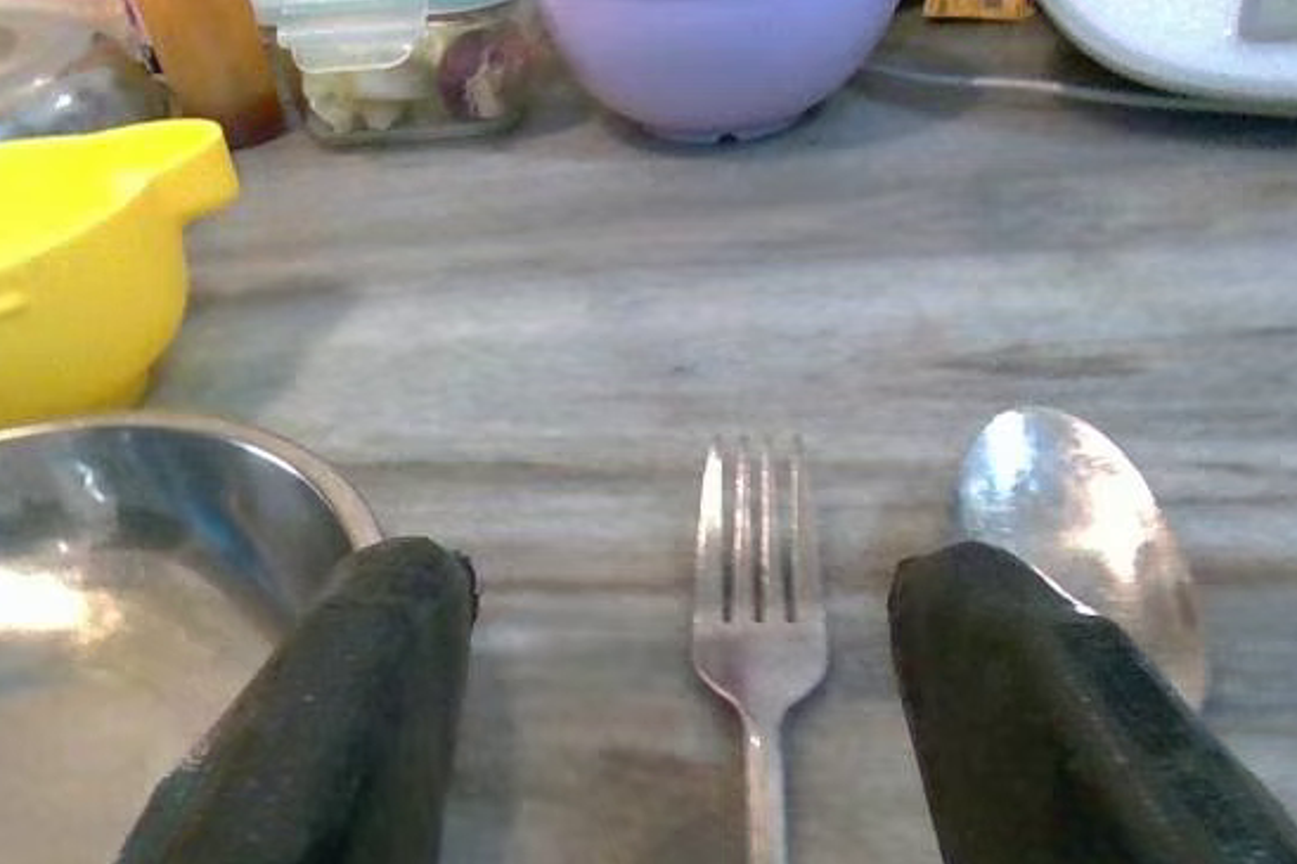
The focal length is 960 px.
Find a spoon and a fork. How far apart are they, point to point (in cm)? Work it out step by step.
Spoon: at (1075, 531), depth ≈ 16.2 cm
Fork: at (763, 621), depth ≈ 16.8 cm
Gap in the image plane ≈ 5.4 cm
Depth gap = 16.8 - 16.2 = 0.6 cm
Straight-line distance = sqrt(gap in the image plane^2 + depth gap^2) = sqrt(5.4^2 + 0.6^2) = 5.4 cm
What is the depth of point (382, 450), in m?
0.226
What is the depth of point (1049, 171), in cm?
30.6
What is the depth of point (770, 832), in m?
0.138
